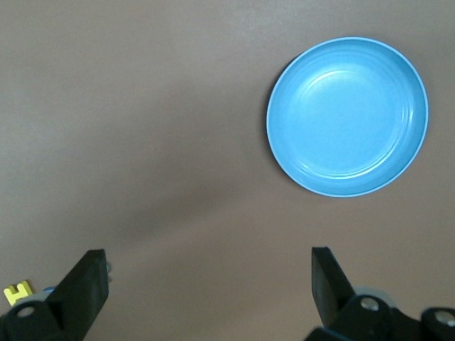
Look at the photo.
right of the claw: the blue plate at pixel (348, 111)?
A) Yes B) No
A
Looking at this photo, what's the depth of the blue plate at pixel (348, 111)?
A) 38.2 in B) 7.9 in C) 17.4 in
C
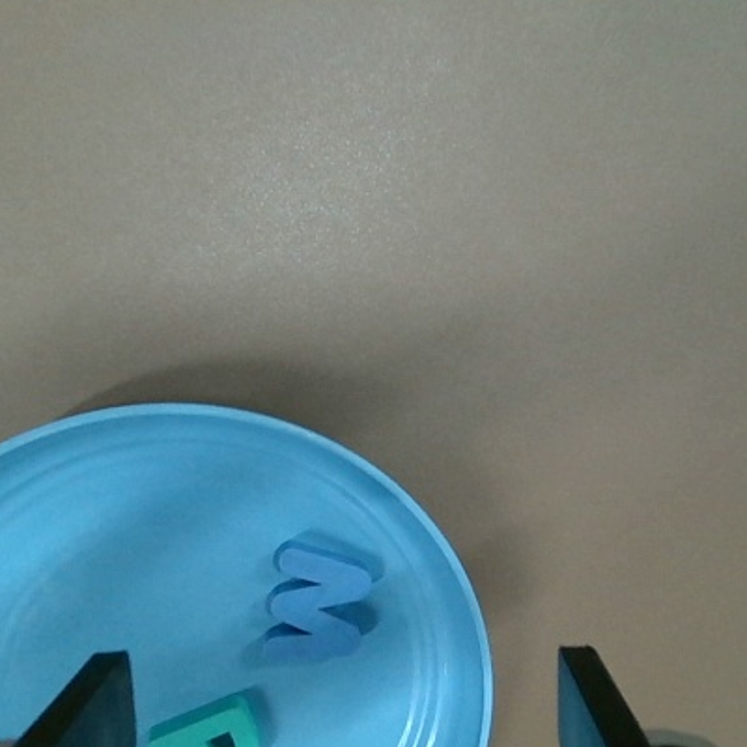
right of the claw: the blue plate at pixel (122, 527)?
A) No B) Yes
A
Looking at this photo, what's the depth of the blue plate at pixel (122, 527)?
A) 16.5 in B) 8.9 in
B
